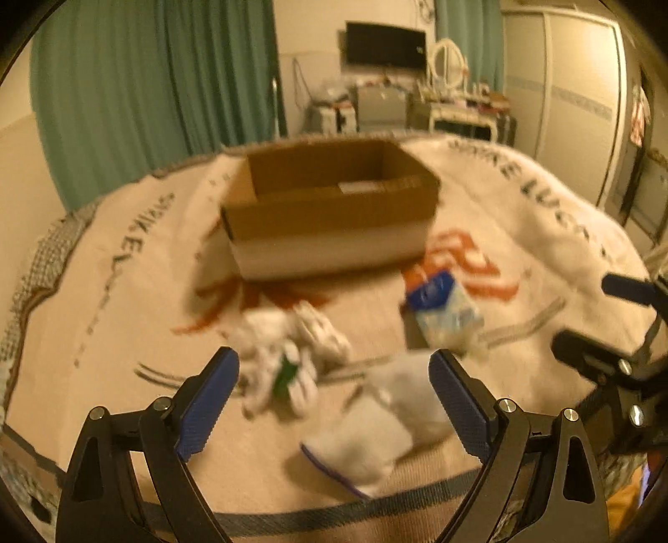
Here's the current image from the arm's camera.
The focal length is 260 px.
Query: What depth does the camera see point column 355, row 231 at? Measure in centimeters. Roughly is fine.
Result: 24cm.
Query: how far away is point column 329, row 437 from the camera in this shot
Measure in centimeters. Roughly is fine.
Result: 14cm.
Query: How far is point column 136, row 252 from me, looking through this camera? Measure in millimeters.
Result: 330mm.
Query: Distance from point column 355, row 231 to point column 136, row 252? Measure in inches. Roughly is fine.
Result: 14in.
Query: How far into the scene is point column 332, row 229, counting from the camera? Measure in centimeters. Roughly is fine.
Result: 23cm.
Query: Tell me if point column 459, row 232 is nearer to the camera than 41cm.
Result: Yes.
